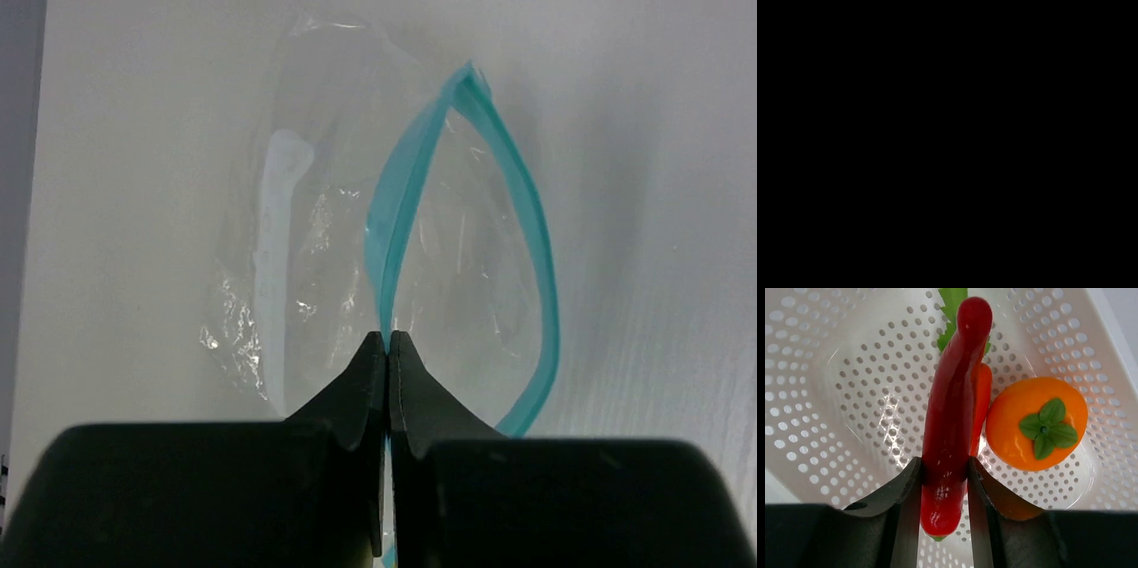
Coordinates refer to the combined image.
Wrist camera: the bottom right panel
**Planning a pinch grasp on the orange at column 1036, row 425: how wide is it (cm)? Answer in JSON.**
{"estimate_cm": 8.3}

**Is the orange at column 1036, row 425 farther from the camera than the chili pepper at column 951, row 405, or is it the other way around? Answer in JSON.**
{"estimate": "orange"}

